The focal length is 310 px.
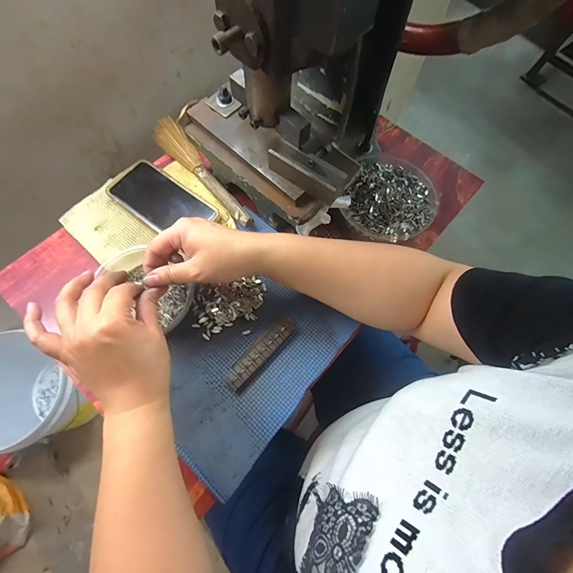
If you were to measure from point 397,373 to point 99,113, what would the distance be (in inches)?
25.96

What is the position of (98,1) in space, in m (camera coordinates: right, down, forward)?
(-0.252, -0.382, 0.410)

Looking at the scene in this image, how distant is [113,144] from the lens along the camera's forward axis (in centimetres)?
56.7

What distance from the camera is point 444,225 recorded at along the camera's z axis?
0.453m

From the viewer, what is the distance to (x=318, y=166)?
0.345m

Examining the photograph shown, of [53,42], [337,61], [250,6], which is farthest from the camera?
[53,42]

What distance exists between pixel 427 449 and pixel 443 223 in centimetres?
33.6

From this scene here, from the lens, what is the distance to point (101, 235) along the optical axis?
16.58 inches

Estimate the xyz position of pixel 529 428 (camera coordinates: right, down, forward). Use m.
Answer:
(0.151, 0.088, 0.189)

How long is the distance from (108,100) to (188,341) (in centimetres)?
43.7

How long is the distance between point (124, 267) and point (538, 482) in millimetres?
427

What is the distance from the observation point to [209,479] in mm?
324

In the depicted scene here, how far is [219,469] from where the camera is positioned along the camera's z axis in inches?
12.92

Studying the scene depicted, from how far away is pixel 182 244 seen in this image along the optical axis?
0.970 feet

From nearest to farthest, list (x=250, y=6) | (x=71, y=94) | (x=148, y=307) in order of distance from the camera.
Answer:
1. (x=250, y=6)
2. (x=148, y=307)
3. (x=71, y=94)

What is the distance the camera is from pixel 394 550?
0.615ft

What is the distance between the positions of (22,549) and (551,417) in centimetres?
106.8

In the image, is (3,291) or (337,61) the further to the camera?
(3,291)

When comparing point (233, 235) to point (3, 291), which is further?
point (3, 291)

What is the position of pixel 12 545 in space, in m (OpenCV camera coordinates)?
(-0.603, 0.570, 0.672)

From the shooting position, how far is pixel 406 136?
515 mm

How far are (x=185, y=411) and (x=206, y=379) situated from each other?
0.135 feet

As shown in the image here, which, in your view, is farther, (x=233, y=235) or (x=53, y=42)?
(x=53, y=42)
